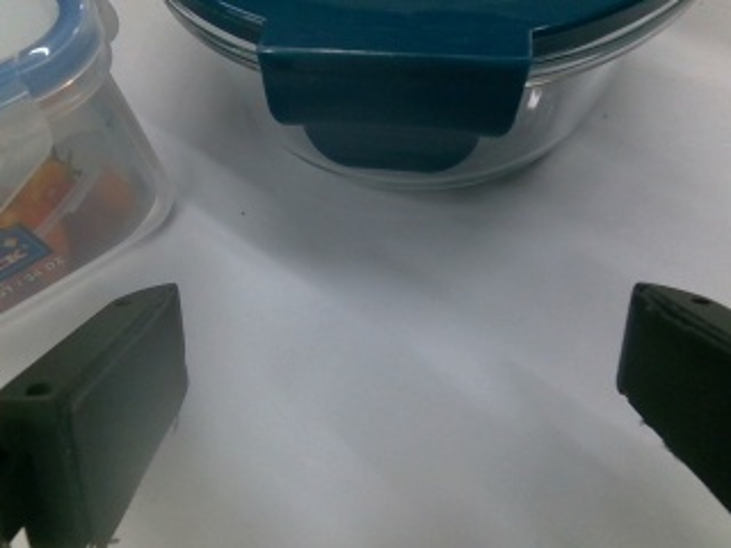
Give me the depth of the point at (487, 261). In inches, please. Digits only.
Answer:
5.6
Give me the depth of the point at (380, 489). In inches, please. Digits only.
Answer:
4.6
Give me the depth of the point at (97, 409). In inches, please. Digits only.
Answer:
2.5
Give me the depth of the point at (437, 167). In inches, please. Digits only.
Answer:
4.5
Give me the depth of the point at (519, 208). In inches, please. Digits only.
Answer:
5.9
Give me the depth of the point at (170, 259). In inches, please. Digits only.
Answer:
5.8
